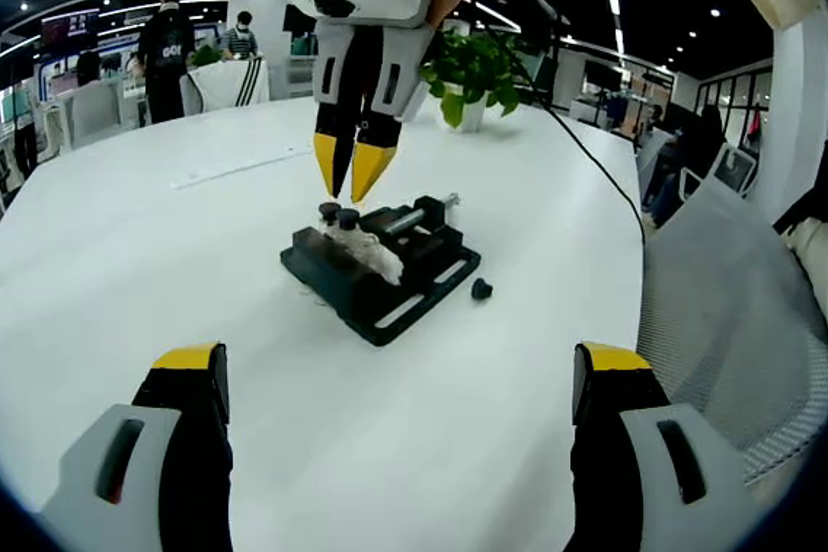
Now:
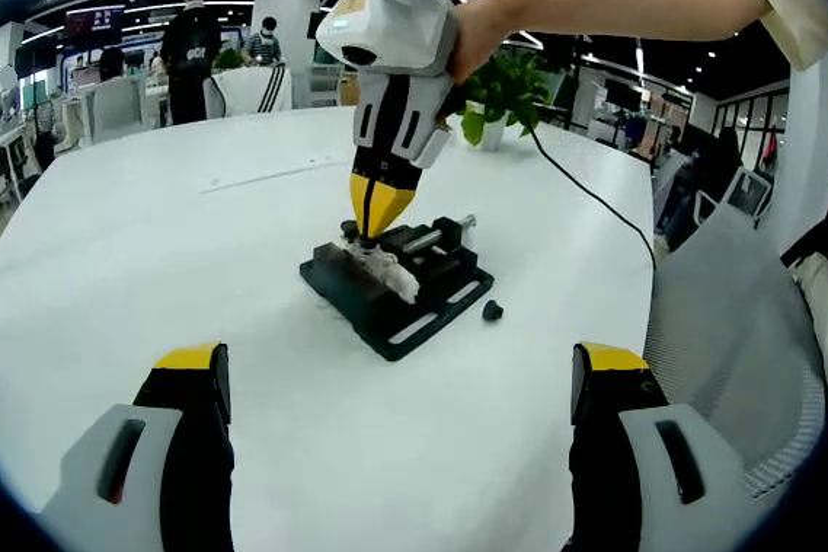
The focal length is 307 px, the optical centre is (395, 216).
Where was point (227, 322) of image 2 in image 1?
[211, 317]
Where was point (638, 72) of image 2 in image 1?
[618, 52]
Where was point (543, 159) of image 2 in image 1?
[526, 137]
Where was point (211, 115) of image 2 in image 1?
[189, 112]
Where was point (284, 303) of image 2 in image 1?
[266, 293]
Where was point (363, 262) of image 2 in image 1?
[344, 245]
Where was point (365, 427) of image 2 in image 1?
[356, 417]
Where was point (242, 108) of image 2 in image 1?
[219, 103]
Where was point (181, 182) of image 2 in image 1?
[159, 179]
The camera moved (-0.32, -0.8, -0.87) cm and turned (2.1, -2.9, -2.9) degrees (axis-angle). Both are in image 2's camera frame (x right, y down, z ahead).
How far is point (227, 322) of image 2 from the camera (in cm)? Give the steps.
Same point in image 1: (211, 317)
Lens distortion: too large to triangulate
Depth: about 21.6 cm
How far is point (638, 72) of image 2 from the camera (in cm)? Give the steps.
Same point in image 1: (618, 52)
Lens distortion: too large to triangulate
Depth: about 400.4 cm
